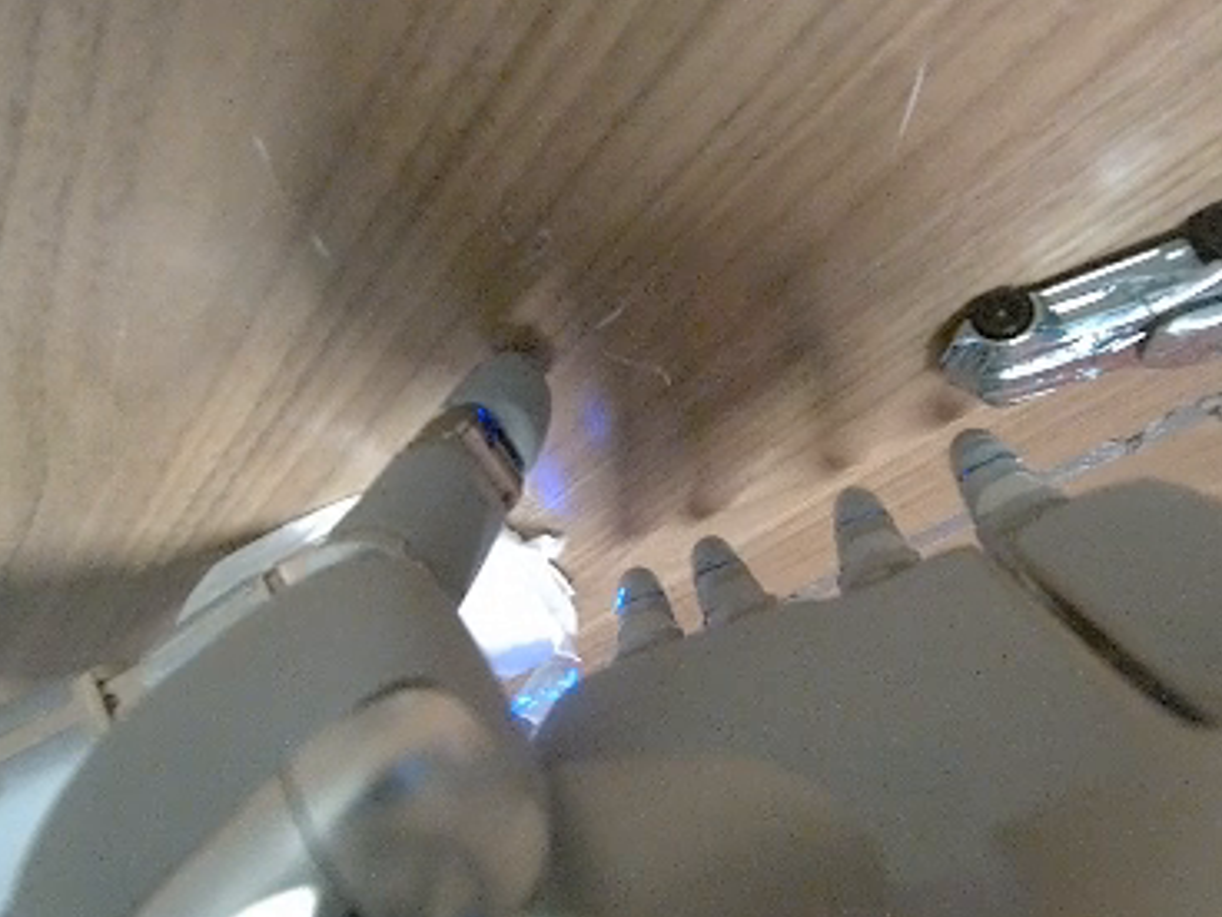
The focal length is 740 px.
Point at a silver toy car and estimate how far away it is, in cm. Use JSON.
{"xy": [1143, 307], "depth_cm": 15.6}
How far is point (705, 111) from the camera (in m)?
0.111
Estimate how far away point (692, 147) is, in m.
0.116
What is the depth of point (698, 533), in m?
0.243
